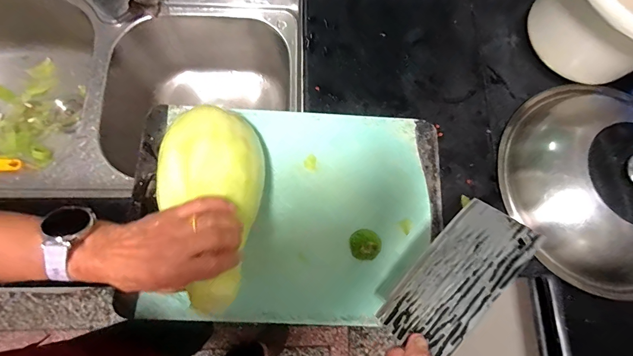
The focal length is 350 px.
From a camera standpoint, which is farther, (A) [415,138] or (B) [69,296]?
(B) [69,296]

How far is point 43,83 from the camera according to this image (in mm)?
743

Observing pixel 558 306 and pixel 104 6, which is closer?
pixel 558 306

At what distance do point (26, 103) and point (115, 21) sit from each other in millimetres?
323

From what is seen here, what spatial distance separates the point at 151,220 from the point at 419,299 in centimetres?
29.3

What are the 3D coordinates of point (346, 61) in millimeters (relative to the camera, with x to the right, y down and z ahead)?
(49, -188, 559)

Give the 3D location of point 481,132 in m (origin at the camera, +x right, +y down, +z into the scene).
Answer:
(0.256, -0.071, 0.536)

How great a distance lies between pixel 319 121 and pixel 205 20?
0.31m

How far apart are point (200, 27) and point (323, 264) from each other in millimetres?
493

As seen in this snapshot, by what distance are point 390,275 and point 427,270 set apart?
87mm

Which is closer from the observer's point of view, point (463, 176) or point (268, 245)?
point (268, 245)

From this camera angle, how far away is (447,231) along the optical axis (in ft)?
1.30

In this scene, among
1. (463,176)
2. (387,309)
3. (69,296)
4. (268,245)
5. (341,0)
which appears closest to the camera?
(387,309)

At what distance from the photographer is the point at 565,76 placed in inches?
22.52

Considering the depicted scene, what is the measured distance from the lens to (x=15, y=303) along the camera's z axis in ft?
3.75

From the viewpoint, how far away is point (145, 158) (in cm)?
50.1

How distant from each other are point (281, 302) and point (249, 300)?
0.134ft

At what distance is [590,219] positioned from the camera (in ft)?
1.71

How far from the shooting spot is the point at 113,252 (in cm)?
33.1

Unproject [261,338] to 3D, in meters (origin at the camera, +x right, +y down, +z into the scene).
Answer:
(-0.185, 0.541, 1.167)

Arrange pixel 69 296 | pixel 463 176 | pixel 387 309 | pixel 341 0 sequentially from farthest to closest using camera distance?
pixel 69 296, pixel 341 0, pixel 463 176, pixel 387 309

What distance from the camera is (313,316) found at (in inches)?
17.70

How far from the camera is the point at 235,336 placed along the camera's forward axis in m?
1.17
